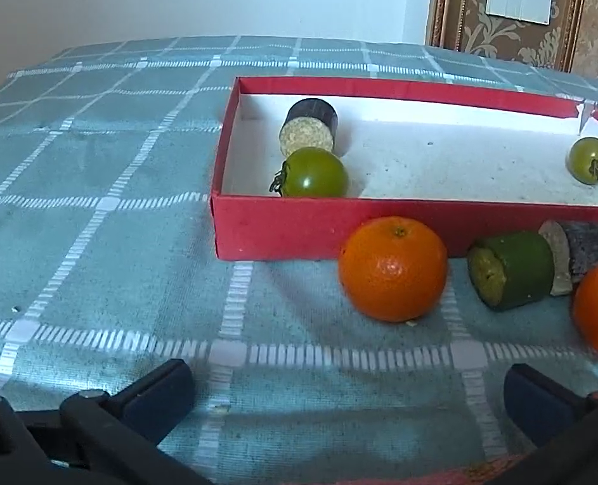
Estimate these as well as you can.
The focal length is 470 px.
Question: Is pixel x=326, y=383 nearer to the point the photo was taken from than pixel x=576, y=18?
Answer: yep

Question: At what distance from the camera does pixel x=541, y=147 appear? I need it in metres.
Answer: Around 0.343 m.

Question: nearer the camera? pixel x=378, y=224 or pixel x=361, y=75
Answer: Pixel x=378, y=224, I think.

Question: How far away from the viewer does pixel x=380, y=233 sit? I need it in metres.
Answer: The depth is 0.178 m.

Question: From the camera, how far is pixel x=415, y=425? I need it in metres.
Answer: 0.143 m or so.

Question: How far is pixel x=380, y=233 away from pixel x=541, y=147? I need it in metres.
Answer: Looks like 0.245 m.

